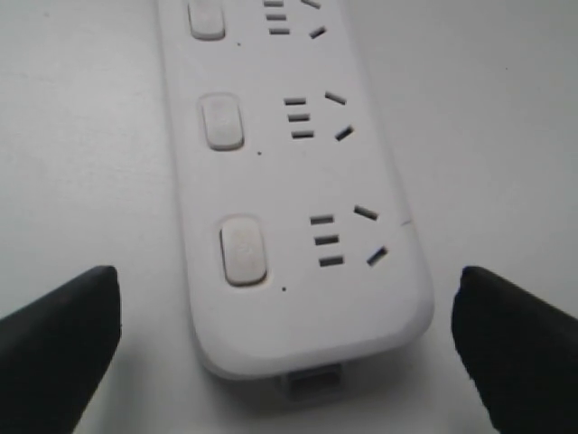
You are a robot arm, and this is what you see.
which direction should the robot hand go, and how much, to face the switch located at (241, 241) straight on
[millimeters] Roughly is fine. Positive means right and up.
(-14, 19)
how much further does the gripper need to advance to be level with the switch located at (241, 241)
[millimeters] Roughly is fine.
6
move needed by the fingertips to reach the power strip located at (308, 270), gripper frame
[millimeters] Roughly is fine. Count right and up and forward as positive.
(4, 11, 4)
